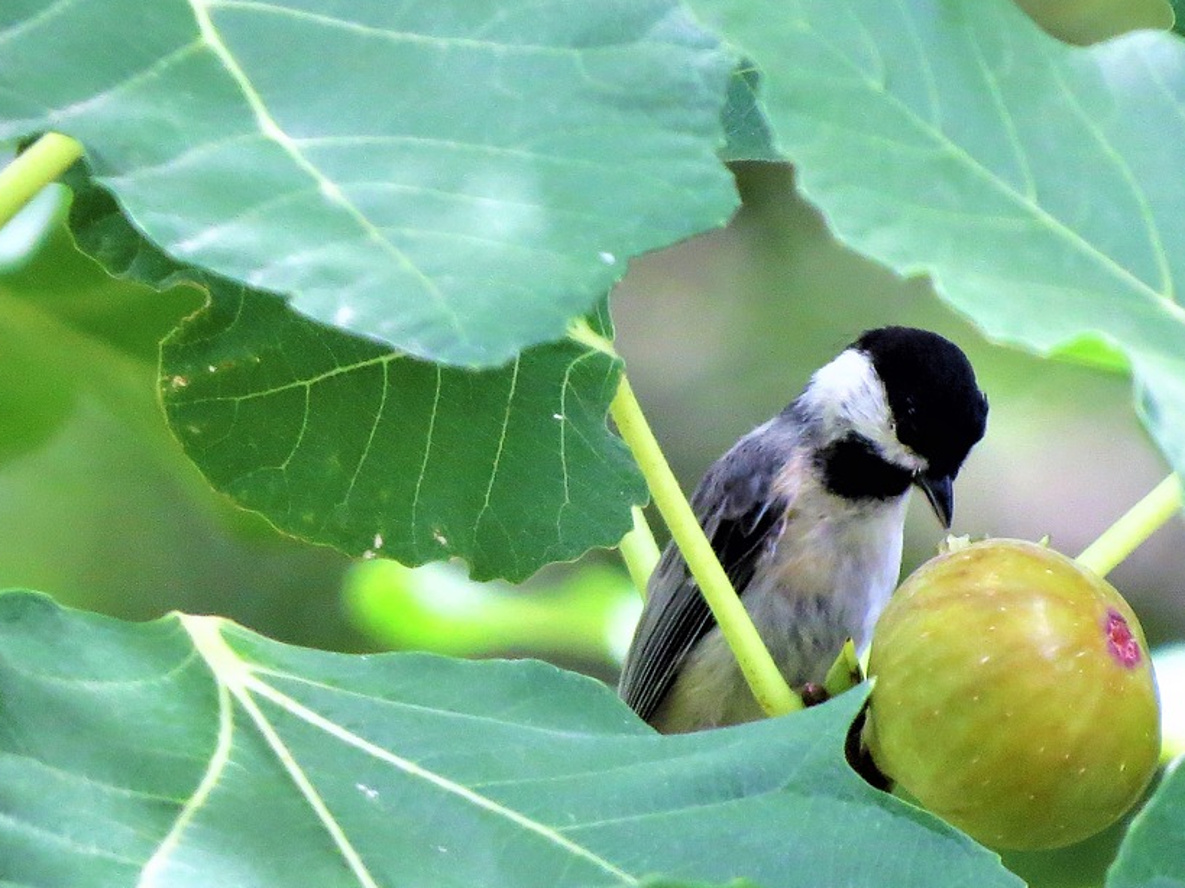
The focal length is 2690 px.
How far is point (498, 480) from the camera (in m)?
0.472
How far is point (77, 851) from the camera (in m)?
0.342
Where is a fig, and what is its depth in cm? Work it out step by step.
Pixel: (1013, 694)
Endpoints: (928, 561), (1098, 827)
Apparent size = √((1098 - 928)² + (827 - 561)²) = 316 px
Real size ≈ 4.9 cm
Distance = focal length × real size / apparent size = 2690 × 4.9 / 316 = 41.7 cm
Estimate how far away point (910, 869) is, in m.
0.362
